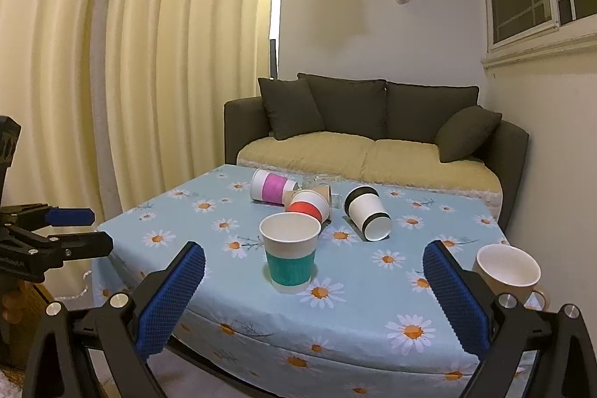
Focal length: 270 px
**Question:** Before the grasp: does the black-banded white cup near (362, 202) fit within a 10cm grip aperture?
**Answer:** Yes.

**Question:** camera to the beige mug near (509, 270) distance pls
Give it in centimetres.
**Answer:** 26.6cm.

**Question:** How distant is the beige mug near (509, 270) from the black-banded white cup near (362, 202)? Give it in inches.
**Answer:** 11.1in.

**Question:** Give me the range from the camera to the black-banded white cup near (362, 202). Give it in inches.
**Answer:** 18.9in.

